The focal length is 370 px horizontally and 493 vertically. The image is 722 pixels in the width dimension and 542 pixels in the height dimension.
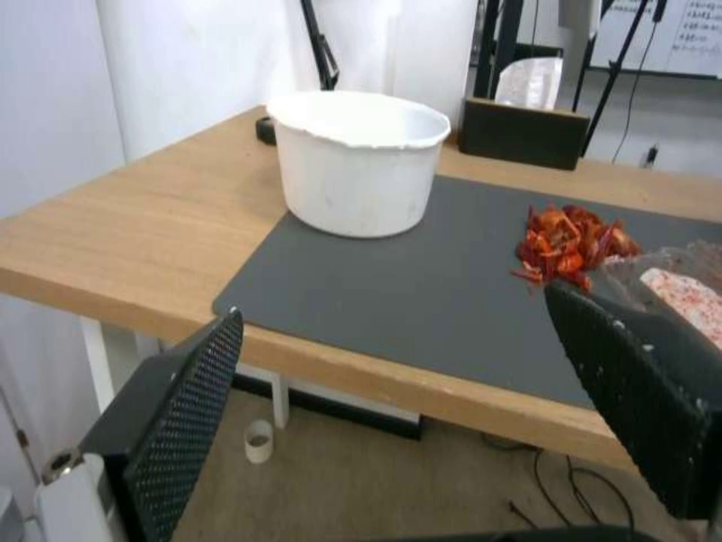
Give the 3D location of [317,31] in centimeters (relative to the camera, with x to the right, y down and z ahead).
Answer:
(-8.6, -35.4, 71.0)

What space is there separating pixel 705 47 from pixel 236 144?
2800mm

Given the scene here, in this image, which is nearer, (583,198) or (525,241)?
(525,241)

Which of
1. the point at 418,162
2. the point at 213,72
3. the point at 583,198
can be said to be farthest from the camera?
the point at 213,72

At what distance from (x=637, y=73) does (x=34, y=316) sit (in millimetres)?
3001

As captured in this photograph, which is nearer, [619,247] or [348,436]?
[619,247]

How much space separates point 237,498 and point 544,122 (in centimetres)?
105.2

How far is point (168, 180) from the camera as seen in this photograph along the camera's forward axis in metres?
0.51

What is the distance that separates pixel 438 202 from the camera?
0.52 metres

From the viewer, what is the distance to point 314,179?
395 millimetres

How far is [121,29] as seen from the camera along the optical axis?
2.987 ft

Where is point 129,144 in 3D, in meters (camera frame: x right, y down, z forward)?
(-0.652, -0.273, 1.018)

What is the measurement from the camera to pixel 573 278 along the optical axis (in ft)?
1.25

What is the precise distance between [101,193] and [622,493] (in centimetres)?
144.0

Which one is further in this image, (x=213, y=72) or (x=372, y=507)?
(x=372, y=507)

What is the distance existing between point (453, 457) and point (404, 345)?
100.1 centimetres

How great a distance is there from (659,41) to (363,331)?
278.5cm

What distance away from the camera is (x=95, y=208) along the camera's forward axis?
43.0 centimetres

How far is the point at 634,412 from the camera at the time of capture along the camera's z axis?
8.1 cm

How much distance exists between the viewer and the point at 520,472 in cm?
114.6

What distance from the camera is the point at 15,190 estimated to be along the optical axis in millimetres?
751

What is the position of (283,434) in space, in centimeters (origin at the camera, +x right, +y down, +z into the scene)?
(-25.2, 39.7, 119.3)

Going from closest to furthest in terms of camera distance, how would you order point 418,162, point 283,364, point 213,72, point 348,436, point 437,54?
point 283,364 < point 418,162 < point 437,54 < point 213,72 < point 348,436
